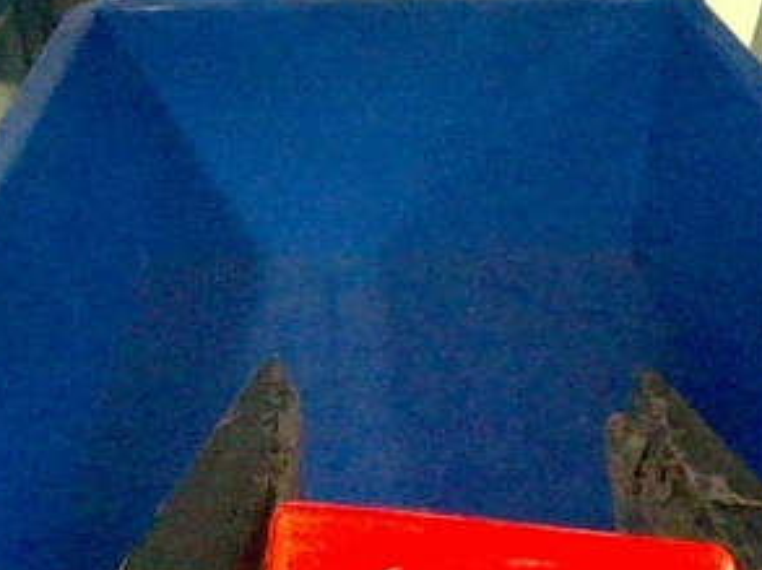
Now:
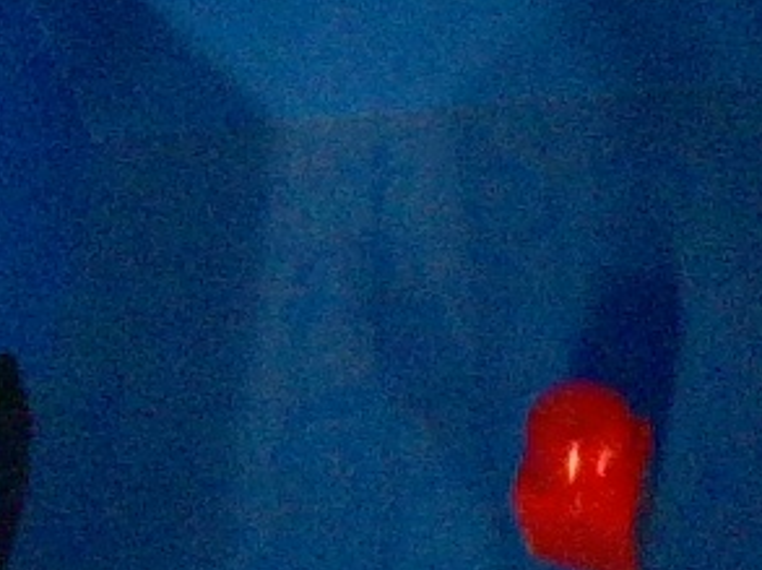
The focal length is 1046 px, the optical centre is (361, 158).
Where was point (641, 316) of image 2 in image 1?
[494, 361]
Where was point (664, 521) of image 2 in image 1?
[505, 454]
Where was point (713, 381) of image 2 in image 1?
[536, 391]
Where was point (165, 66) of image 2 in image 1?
[202, 208]
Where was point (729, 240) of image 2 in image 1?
[548, 326]
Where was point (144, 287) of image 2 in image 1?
[179, 338]
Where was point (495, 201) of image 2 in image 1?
[406, 303]
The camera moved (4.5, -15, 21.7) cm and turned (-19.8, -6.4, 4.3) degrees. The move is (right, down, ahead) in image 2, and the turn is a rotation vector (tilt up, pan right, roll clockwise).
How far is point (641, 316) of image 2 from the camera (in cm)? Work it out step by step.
Same point in image 1: (494, 361)
Lens distortion: small
Without the rotation = (494, 361) rotated by (19.8, 6.4, -4.3) degrees = (616, -19)
Shift in y = -19 − 316 = -335 px
Pixels from centre = -19 − 158 = -177 px
Depth = (focal length × move down − pixels from centre × move ahead) ÷ shift = (1046 × (-15) − (-177) × 21.7) ÷ (-335) = (-15690 − (-3840.9)) ÷ (-335) = -11849.1 ÷ (-335) = 35.4 cm
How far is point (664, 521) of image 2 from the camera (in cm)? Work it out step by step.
Same point in image 1: (505, 454)
Lens distortion: small
Without the rotation = (505, 454) rotated by (19.8, 6.4, -4.3) degrees = (629, 71)
Shift in y = 71 − 521 = -450 px
Pixels from centre = 71 − 158 = -87 px
Depth = (focal length × move down − pixels from centre × move ahead) ÷ shift = (1046 × (-15) − (-87) × 21.7) ÷ (-450) = (-15690 − (-1887.9)) ÷ (-450) = -13802.1 ÷ (-450) = 30.7 cm
